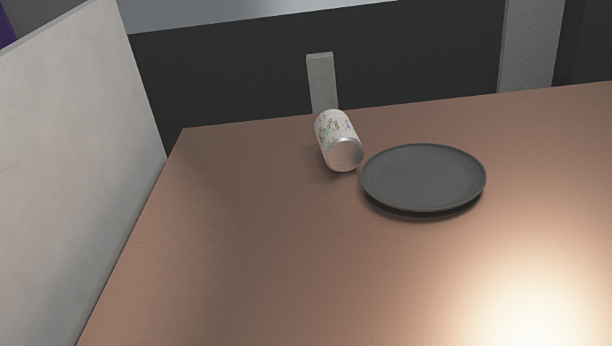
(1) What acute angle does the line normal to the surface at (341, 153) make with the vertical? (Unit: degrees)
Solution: 90 degrees.
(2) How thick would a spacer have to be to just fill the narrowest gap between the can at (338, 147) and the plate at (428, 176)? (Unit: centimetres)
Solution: 0.7 centimetres.
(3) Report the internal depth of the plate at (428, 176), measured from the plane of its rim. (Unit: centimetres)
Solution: 1.3 centimetres.
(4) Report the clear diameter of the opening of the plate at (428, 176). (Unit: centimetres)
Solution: 18.3 centimetres.
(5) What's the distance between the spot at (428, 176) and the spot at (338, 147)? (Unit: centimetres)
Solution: 14.9 centimetres.
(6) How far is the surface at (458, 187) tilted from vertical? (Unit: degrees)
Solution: 90 degrees.
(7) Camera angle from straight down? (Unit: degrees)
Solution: 58 degrees.
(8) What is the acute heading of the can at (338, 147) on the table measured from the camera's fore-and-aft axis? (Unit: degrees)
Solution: 3 degrees.
